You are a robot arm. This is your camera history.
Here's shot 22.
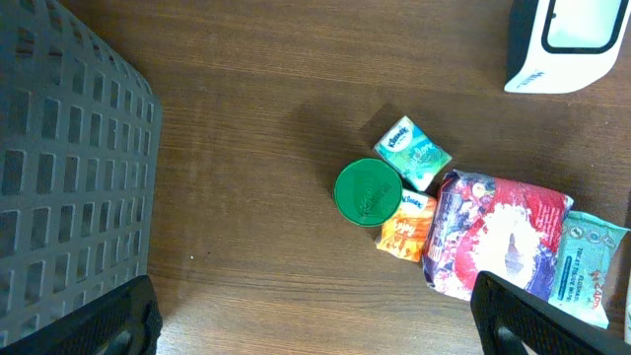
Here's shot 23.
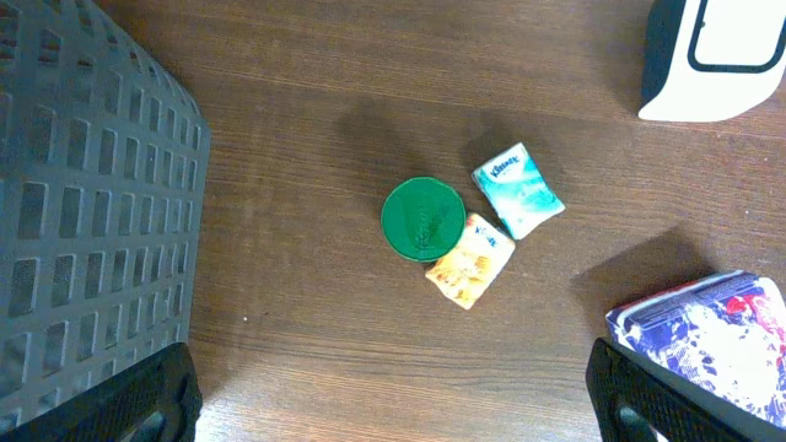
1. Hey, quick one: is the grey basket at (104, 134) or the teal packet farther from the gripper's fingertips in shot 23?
The teal packet
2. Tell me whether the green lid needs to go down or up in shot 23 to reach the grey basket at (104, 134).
Up
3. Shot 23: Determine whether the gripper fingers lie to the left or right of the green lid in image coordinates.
Left
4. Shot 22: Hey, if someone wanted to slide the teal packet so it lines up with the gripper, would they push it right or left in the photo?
Left
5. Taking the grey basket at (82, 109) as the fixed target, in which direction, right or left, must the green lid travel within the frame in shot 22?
Left
